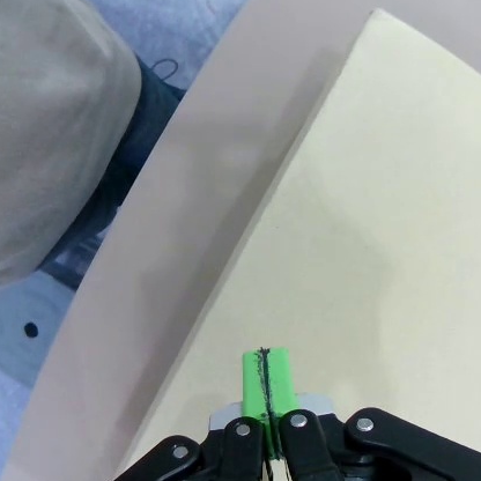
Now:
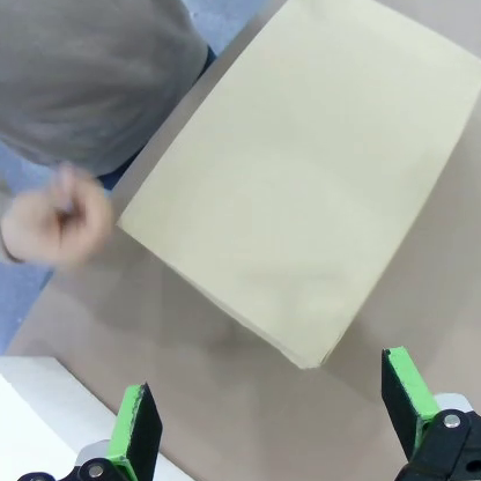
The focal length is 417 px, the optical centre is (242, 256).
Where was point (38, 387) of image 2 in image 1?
out of view
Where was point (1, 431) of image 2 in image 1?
out of view
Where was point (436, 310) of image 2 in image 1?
hidden
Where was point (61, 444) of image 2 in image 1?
out of view
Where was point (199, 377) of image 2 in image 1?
out of view
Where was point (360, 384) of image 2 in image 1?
out of view
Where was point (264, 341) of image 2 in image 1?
out of view
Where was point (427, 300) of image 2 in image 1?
hidden
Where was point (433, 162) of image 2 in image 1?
out of view
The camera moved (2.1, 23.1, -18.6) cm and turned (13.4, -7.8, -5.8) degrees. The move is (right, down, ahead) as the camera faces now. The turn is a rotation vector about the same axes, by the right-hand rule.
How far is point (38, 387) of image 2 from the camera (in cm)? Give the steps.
In image 1: out of view, so can't triangulate
Depth ≈ 37.4 cm
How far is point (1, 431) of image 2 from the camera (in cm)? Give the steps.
In image 1: out of view, so can't triangulate
Depth ≈ 42.1 cm
